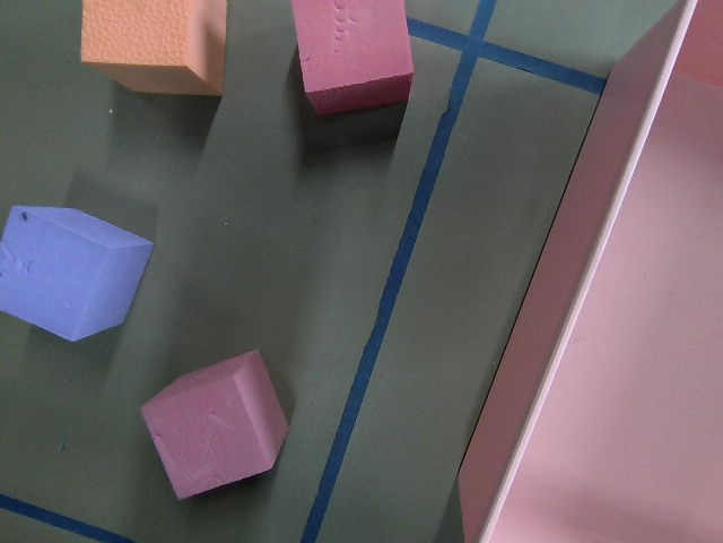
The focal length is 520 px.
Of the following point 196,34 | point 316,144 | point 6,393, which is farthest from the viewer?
point 6,393

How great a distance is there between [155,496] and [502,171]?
0.32 m

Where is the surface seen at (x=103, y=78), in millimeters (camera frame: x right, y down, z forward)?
(-170, -125, 342)

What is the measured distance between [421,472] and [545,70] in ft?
0.90

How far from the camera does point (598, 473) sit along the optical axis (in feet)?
1.15

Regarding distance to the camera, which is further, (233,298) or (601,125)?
(233,298)

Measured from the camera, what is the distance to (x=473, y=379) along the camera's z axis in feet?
1.15

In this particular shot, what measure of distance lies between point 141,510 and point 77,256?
191 millimetres

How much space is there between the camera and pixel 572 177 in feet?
1.07

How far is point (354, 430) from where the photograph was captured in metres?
0.35

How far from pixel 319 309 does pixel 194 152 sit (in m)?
0.13

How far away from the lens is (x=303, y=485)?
1.181ft

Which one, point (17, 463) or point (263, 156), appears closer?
point (263, 156)

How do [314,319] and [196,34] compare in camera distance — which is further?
[314,319]

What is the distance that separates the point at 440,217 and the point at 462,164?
3.7cm

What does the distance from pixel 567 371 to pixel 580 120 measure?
0.16 m

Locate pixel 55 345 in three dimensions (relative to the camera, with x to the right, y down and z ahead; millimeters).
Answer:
(-211, 52, 359)

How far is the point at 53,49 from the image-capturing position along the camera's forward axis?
342 millimetres

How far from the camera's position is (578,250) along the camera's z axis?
0.26 meters

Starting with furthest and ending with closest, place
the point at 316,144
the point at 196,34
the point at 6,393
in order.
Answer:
1. the point at 6,393
2. the point at 316,144
3. the point at 196,34

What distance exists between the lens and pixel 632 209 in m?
0.34

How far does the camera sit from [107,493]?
0.37 metres

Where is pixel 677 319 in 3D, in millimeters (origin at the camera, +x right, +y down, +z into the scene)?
(204, 32, 339)
